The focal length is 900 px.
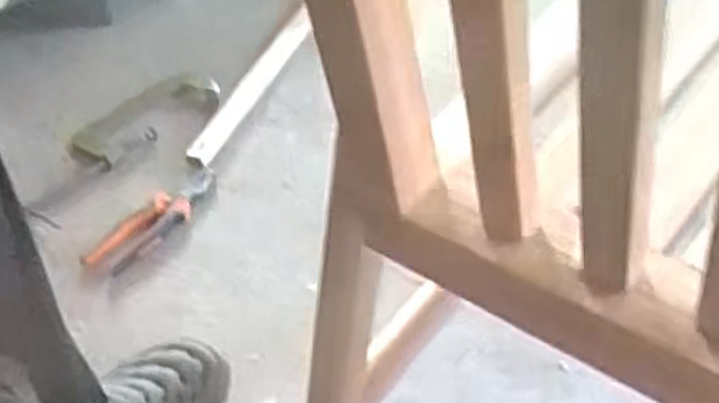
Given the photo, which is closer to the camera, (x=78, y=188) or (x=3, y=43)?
(x=78, y=188)

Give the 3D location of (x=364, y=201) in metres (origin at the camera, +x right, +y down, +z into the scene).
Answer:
(0.003, 0.000, 0.546)

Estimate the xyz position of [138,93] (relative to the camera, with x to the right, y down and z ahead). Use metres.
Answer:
(-0.294, -0.144, 1.188)

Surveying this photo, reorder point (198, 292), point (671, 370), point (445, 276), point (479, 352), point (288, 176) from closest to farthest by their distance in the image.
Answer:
point (671, 370) < point (445, 276) < point (479, 352) < point (198, 292) < point (288, 176)

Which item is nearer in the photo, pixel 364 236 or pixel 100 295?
pixel 364 236

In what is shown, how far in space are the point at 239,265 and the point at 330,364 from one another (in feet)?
1.07

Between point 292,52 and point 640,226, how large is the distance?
69.6 centimetres

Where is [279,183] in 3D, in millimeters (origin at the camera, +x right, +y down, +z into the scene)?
(-95, -21, 1061)

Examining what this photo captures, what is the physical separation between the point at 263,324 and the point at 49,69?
19.46 inches

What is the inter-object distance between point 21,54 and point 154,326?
0.45m

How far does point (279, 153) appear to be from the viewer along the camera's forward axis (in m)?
1.08

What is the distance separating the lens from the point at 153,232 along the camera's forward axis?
101.6cm

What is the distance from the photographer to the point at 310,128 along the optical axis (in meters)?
1.09

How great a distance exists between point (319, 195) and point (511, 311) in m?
0.54

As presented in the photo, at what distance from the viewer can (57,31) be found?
1185 millimetres

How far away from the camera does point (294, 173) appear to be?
106.7 centimetres

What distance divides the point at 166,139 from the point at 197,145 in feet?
0.16

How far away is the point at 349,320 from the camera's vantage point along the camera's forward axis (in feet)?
2.13

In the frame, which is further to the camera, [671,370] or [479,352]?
[479,352]

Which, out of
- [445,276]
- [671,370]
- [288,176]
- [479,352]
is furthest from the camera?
[288,176]

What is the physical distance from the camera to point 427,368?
0.86 meters

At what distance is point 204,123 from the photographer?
1109 millimetres

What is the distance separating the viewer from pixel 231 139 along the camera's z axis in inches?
42.15
